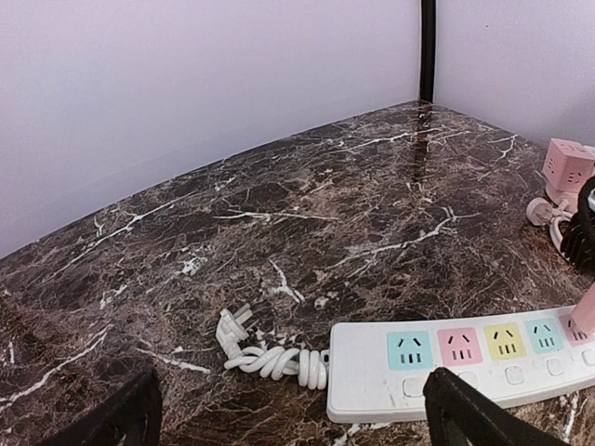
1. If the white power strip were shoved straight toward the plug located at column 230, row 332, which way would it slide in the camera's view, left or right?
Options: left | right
left
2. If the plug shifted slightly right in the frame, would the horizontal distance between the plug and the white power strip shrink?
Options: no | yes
yes
